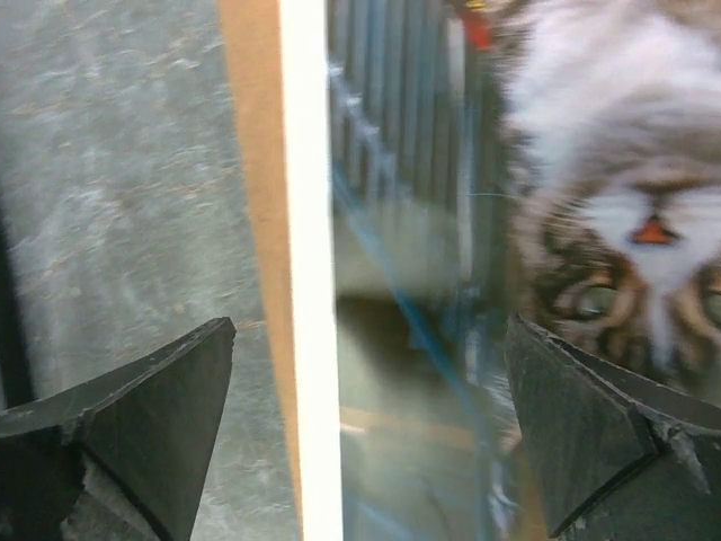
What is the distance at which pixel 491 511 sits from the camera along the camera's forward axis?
0.522 ft

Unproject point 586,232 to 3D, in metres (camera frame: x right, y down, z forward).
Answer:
(0.066, -0.011, 0.141)

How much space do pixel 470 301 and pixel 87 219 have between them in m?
0.195

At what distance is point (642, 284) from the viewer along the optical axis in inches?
5.32

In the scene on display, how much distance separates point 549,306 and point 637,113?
0.196ft

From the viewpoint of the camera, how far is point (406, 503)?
17.3 centimetres

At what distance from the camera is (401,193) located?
16.7 centimetres

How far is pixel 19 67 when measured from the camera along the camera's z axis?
0.261 m

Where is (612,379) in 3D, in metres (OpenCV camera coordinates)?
(0.049, 0.021, 0.092)

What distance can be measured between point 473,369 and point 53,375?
0.230 m

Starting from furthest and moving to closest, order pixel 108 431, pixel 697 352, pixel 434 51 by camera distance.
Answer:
pixel 434 51 → pixel 697 352 → pixel 108 431

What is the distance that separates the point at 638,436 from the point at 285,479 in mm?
156

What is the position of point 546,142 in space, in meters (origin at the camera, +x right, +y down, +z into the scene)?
(0.056, -0.038, 0.144)

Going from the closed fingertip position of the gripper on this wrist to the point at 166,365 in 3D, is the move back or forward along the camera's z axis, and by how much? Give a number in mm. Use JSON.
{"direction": "back", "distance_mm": 47}

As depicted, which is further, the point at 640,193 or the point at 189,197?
the point at 189,197

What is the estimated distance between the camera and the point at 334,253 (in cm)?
18.0

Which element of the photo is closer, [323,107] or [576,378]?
[576,378]

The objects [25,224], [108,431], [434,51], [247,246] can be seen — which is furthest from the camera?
[25,224]

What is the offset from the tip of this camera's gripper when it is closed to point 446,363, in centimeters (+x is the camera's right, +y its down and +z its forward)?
(2.7, 1.4, 1.3)

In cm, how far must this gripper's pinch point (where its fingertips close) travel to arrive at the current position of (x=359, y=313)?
2.7

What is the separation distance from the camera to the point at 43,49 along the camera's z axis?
25.1 centimetres

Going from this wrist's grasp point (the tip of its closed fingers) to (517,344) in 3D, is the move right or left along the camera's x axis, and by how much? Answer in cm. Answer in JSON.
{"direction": "right", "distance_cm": 4.2}

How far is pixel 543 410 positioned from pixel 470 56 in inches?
4.28

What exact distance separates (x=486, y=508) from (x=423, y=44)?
0.155 metres

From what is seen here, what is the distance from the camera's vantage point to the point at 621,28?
0.439 ft

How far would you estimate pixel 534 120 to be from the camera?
145 millimetres

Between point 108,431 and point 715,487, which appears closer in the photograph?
point 715,487
